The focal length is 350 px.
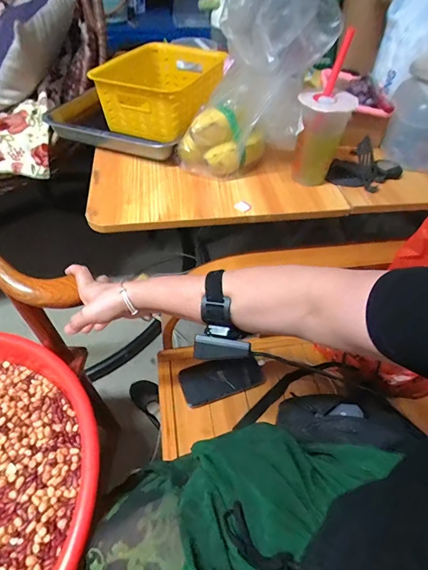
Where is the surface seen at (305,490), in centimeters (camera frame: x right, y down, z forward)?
(10.8, 24.1, 40.7)

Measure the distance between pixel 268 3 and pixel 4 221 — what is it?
1626mm

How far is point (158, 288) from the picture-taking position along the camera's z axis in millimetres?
431

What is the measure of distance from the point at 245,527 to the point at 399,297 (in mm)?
301

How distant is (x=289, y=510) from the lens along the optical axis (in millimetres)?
390

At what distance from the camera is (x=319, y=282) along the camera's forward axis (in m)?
0.367

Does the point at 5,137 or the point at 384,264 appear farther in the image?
the point at 5,137

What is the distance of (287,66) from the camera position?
0.513 metres

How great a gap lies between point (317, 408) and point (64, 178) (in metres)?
1.461

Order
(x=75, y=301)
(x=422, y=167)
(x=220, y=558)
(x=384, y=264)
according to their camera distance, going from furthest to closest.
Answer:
(x=422, y=167)
(x=384, y=264)
(x=75, y=301)
(x=220, y=558)

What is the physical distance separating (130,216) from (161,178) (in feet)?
0.387

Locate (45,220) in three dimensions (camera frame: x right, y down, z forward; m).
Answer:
(-0.819, -0.315, 1.681)

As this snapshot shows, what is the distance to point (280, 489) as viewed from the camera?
40.4cm

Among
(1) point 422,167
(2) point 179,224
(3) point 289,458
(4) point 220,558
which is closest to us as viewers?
(4) point 220,558

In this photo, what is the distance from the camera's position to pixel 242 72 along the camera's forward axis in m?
0.450

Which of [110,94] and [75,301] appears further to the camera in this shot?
[110,94]

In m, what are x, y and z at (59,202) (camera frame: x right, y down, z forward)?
(-0.725, -0.386, 1.627)

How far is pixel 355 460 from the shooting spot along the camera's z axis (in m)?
0.457

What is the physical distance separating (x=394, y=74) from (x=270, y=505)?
823mm

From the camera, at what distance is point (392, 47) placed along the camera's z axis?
732mm

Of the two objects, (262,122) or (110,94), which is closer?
(262,122)

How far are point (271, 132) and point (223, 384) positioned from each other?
0.483 meters

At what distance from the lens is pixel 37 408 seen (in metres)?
0.573
